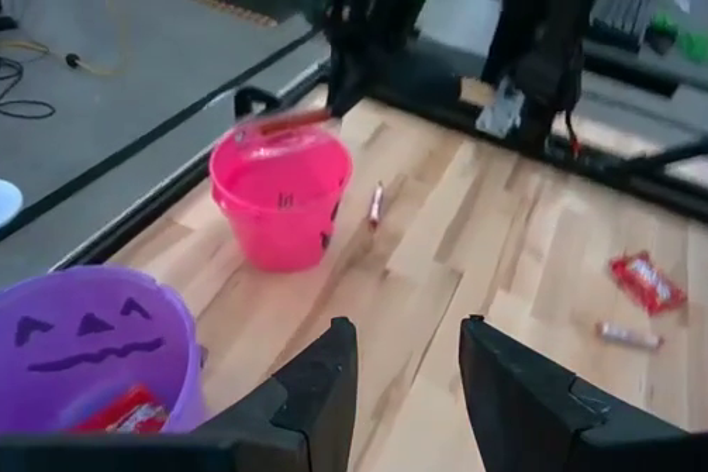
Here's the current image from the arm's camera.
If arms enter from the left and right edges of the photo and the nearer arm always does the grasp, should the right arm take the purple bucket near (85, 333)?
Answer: no
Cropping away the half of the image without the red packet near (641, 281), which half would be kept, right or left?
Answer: right
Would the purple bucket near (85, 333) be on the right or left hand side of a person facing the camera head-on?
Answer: right
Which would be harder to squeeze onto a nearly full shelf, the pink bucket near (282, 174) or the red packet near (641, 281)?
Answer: the pink bucket
